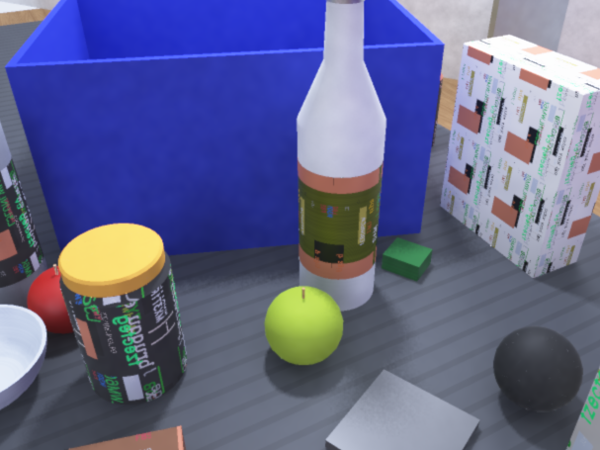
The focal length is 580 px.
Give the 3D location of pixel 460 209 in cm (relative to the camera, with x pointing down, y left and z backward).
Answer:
(-1.9, -19.0, -69.1)

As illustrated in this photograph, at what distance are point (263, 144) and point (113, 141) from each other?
0.146m

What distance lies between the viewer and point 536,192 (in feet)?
1.880

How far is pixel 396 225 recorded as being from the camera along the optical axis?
2.194ft

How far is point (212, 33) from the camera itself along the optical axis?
0.807 metres

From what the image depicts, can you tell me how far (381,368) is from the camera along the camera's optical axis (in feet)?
1.677

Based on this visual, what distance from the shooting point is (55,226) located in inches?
24.03

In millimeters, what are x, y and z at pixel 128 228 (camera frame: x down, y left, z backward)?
(3, 135, -462)

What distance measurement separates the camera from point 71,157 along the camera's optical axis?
570 mm

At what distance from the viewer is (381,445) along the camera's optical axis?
1.436 ft

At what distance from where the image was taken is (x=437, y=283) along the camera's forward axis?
60.5cm

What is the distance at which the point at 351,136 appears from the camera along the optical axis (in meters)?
0.467

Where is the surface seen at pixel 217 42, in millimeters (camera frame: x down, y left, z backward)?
(-255, 114, -815)

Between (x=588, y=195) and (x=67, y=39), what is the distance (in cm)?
60.8

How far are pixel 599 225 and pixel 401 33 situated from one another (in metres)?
0.325

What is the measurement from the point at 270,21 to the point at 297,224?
0.325 meters

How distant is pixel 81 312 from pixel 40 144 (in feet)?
0.702
